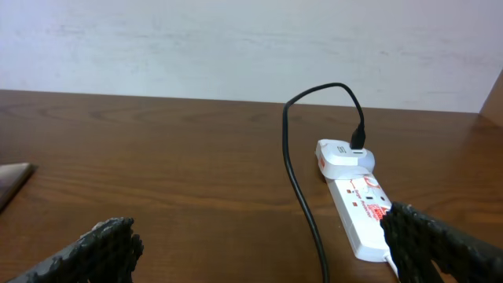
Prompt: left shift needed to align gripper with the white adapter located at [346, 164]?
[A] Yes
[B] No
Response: [B] No

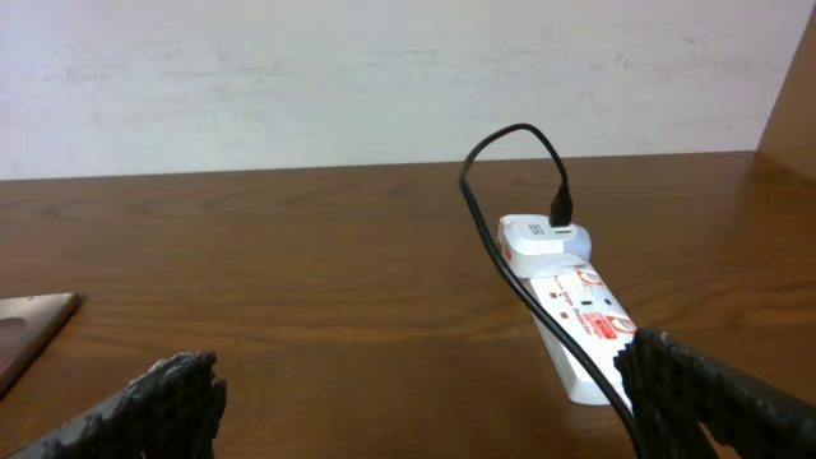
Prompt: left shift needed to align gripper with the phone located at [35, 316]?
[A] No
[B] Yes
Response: [B] Yes

